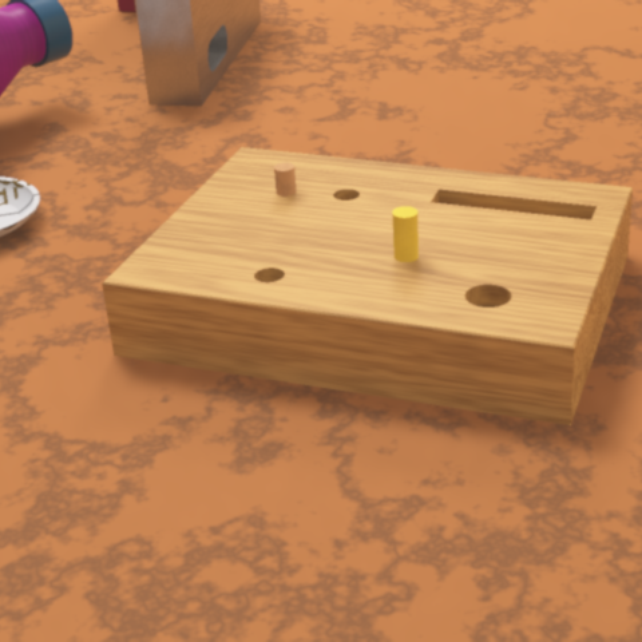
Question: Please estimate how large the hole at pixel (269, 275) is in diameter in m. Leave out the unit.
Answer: 0.01

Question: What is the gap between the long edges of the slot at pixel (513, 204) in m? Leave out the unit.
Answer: 0.01

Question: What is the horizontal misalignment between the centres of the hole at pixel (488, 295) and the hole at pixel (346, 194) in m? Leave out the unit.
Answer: 0.08

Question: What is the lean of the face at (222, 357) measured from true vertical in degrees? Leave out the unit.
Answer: 0

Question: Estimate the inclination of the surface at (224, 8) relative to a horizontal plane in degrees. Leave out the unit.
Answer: 90

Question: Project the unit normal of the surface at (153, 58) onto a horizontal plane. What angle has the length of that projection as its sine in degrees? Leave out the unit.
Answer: 90

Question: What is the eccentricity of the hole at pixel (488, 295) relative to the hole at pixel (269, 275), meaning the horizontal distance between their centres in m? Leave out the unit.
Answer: 0.07

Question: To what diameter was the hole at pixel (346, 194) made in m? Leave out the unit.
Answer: 0.01

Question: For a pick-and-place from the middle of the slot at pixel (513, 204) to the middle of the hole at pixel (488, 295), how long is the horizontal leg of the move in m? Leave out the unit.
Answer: 0.06

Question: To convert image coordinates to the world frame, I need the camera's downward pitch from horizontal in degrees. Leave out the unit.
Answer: 31

